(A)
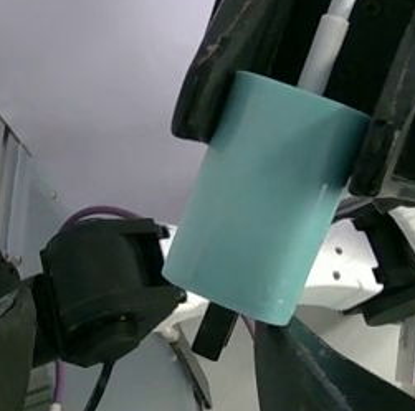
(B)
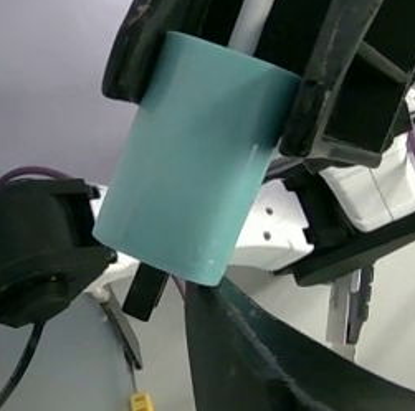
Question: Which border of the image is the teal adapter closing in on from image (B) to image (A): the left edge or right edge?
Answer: Right edge

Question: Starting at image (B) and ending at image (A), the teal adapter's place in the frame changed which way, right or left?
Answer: Right

